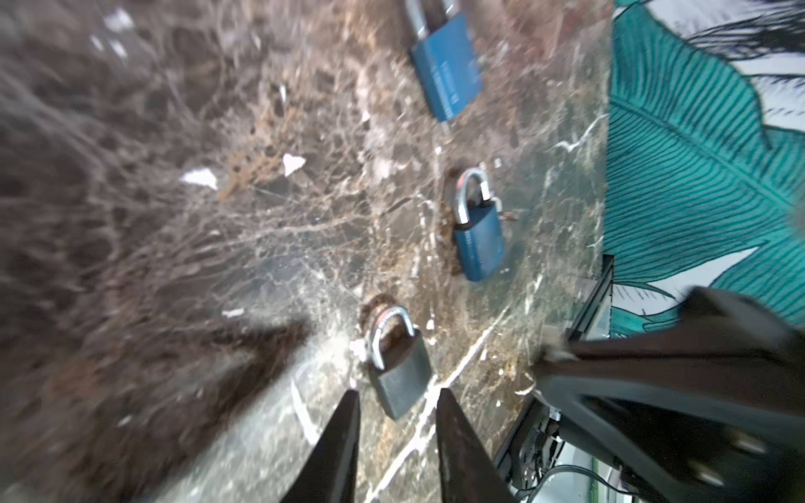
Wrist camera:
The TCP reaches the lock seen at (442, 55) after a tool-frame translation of 2 centimeters right, 10 centimeters up and 9 centimeters forward.
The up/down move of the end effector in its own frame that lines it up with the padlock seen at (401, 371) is 2 centimeters down.
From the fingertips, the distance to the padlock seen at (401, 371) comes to 4 centimeters.
